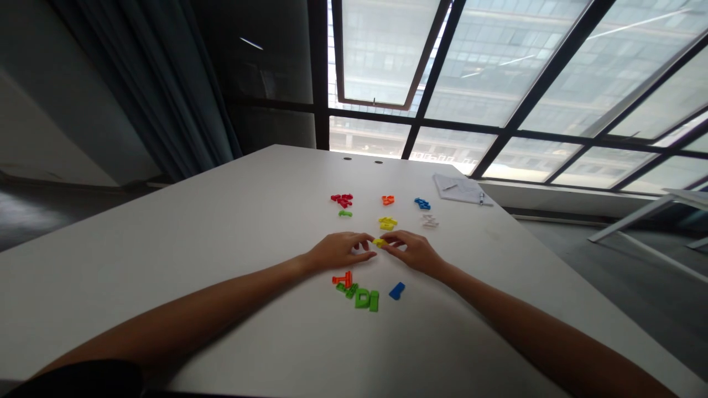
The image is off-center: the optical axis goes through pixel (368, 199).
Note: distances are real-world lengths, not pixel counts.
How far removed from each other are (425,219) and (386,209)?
13.9cm

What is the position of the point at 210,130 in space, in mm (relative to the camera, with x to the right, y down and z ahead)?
(-1297, -751, 1423)

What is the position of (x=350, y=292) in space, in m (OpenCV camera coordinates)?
(-0.033, 0.231, 0.322)

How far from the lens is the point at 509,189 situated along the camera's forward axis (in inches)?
66.04

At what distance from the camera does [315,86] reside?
1.331m

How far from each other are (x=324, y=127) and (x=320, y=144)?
9.14 inches

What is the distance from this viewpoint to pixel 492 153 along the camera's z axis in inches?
65.79

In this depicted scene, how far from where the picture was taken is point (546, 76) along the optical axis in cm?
119.8

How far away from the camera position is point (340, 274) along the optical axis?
354 mm

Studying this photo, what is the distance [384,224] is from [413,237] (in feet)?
0.510

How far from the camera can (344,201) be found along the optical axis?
0.599 metres

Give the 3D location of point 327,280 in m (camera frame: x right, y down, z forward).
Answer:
(-0.079, 0.212, 0.336)

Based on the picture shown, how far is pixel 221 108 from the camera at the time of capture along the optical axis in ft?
4.471

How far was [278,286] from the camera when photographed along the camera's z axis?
296mm

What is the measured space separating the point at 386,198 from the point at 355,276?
0.379m

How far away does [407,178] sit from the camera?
89.9cm
